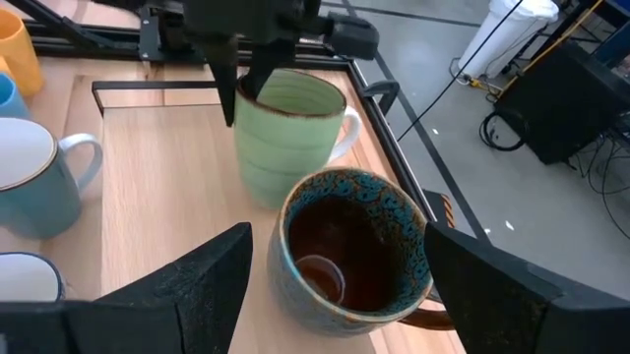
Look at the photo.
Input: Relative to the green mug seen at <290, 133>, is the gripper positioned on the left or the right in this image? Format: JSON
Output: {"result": "right"}
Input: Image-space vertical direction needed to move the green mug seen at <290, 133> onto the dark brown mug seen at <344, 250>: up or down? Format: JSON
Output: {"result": "down"}
